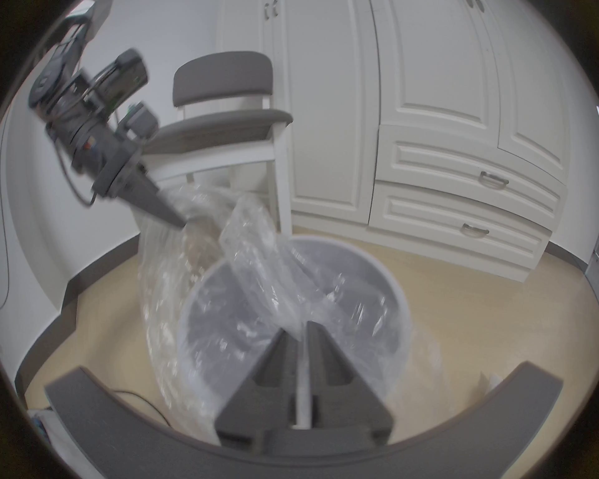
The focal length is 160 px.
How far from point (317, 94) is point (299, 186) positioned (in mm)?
373

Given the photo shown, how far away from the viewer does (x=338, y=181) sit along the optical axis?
0.59 meters

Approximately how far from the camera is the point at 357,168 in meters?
0.53

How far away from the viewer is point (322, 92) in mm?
443

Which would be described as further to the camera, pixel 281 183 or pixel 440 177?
pixel 440 177

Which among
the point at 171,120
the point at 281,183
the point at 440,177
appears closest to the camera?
the point at 281,183

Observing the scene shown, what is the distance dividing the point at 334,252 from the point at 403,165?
429 mm

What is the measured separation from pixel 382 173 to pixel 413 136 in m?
0.15

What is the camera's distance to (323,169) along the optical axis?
59.5 centimetres

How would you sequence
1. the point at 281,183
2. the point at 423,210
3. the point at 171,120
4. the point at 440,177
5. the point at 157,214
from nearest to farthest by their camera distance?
the point at 157,214, the point at 281,183, the point at 440,177, the point at 423,210, the point at 171,120

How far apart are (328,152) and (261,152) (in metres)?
0.36

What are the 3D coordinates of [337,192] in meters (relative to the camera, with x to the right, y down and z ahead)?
(0.151, -0.185, 0.613)

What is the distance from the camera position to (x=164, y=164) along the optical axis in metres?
0.23

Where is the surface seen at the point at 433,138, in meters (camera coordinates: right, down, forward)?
(0.398, -0.302, 0.344)

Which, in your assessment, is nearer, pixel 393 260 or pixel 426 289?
pixel 426 289

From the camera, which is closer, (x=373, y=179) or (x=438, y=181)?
(x=438, y=181)

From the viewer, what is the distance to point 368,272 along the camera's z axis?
19.1 centimetres

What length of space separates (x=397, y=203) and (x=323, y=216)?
1.010 ft

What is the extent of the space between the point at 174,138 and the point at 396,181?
0.60 metres

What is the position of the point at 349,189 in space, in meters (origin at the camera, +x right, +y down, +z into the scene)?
(0.190, -0.191, 0.581)

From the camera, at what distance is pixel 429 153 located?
0.37m

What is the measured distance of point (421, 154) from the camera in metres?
0.39

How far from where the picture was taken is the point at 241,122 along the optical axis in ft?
0.75
